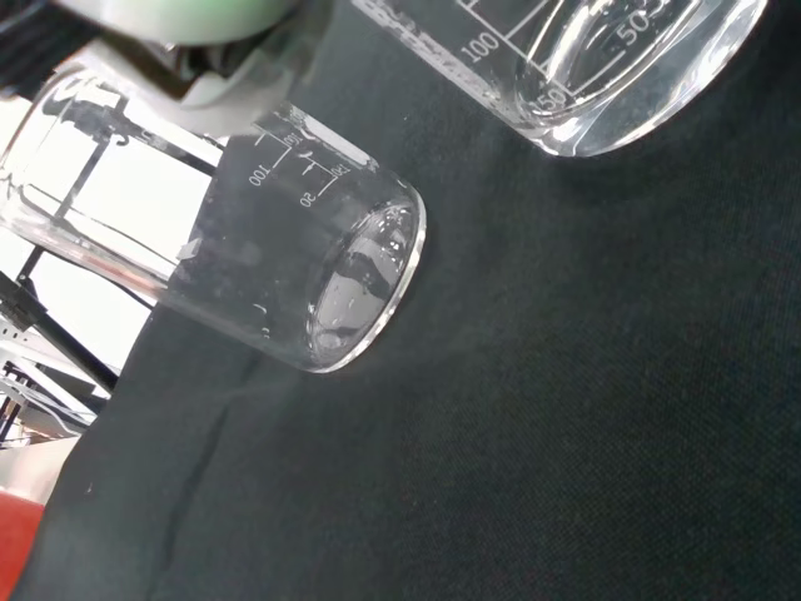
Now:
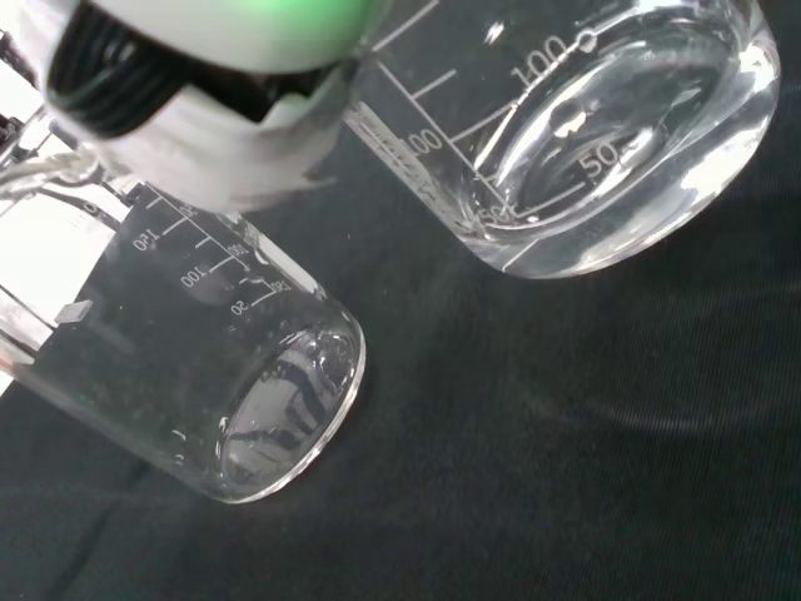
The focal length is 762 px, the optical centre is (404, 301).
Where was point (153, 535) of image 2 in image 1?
[264, 414]
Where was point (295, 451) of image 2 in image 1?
[371, 316]
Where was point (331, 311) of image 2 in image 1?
[389, 184]
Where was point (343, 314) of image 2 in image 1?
[400, 183]
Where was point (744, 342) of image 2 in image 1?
[771, 96]
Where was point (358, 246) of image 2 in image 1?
[414, 124]
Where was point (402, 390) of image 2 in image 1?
[459, 238]
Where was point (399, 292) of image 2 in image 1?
[453, 154]
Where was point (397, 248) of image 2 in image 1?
[448, 115]
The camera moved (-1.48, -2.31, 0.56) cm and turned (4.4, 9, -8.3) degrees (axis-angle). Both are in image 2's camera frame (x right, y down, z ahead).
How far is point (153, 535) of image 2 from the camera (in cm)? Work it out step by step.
In image 1: (264, 414)
Lens distortion: small
Without the rotation = (264, 414) rotated by (-4.4, -9, 8.3) degrees = (112, 449)
Parallax in y = 449 - 535 = -86 px
Pixels from centre = 449 - 301 = 148 px
Depth = (focal length · move down - pixels from centre · move ahead) / parallax = (762 · (-2.31) - 148 · 0.56) / (-86) = (-1760.22 - 82.88) / (-86) = -1843.1 / (-86) = 21.4 cm
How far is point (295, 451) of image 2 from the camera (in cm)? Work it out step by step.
In image 1: (371, 316)
Lens distortion: small
Without the rotation = (371, 316) rotated by (-4.4, -9, 8.3) degrees = (243, 362)
Parallax in y = 362 - 451 = -89 px
Pixels from centre = 362 - 301 = 61 px
Depth = (focal length · move down - pixels from centre · move ahead) / parallax = (762 · (-2.31) - 61 · 0.56) / (-89) = (-1760.22 - 34.16) / (-89) = -1794.38 / (-89) = 20.2 cm
